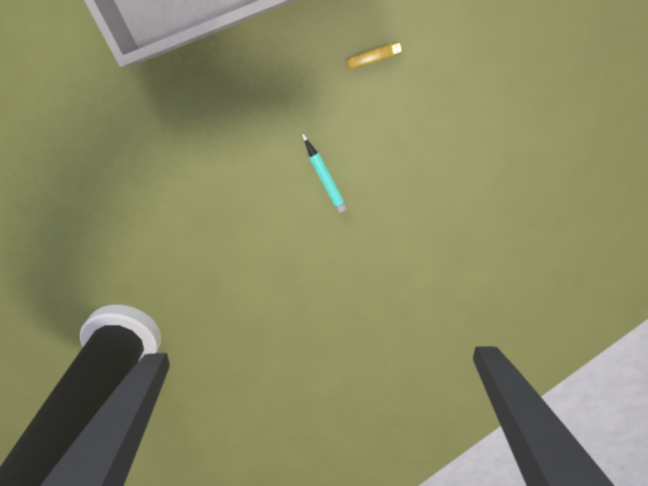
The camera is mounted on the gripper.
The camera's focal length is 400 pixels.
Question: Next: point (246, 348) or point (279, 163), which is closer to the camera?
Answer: Point (279, 163)

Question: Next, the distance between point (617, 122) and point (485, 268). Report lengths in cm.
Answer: 19.4cm

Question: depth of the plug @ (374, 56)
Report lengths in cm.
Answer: 35.7cm

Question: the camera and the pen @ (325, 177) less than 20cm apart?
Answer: No

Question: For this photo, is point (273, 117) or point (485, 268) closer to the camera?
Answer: Point (273, 117)

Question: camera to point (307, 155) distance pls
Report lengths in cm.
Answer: 40.4cm

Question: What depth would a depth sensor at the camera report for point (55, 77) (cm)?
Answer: 36.5cm

